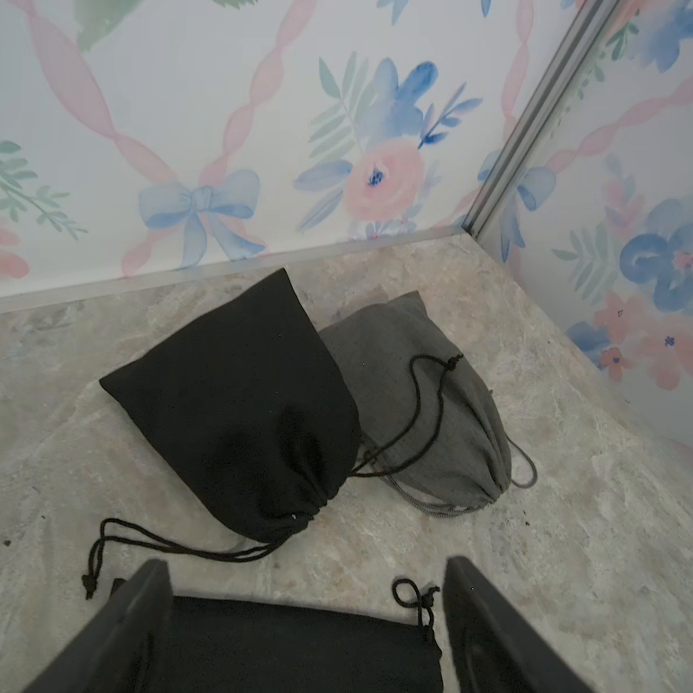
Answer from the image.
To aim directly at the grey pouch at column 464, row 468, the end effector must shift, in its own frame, down.
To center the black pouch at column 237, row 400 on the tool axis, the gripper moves 5 centimeters to the left and 8 centimeters down.
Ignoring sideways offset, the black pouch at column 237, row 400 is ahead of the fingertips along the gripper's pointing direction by 19 centimeters.
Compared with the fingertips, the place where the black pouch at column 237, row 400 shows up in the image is higher.
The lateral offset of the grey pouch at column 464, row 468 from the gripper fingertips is 14 centimeters to the right.
